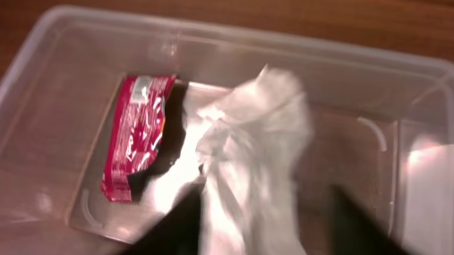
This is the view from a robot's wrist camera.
Seen from the wrist camera, the red wrapper @ 139,144 is offset from the fingertips by 11.3 centimeters left.
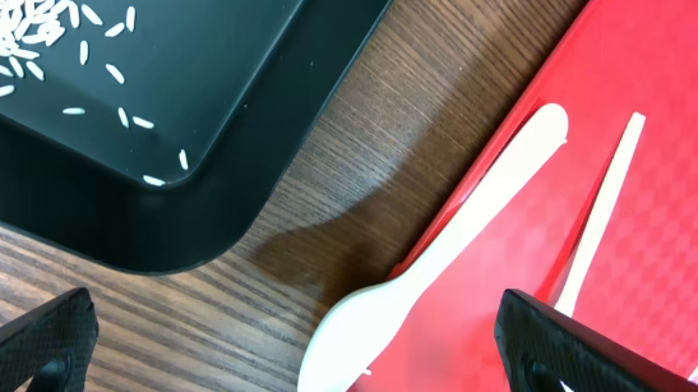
Seen from the wrist camera, the white spoon @ 426,277 is offset from the fingertips by 4.9 centimeters right.
